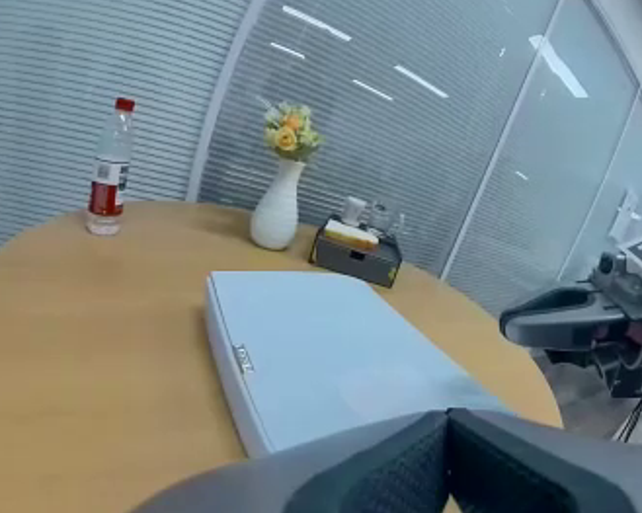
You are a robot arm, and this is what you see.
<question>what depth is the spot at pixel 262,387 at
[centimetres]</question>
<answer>Roughly 24.8 centimetres.</answer>
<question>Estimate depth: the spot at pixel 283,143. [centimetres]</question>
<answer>Close to 57.8 centimetres.</answer>
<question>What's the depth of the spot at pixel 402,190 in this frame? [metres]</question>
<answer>It's roughly 1.126 metres from the lens.</answer>
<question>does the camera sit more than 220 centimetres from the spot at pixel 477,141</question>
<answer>no</answer>
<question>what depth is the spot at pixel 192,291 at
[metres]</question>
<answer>I'd say 0.463 metres.</answer>
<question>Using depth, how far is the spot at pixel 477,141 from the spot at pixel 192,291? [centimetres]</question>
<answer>The distance is about 118.1 centimetres.</answer>
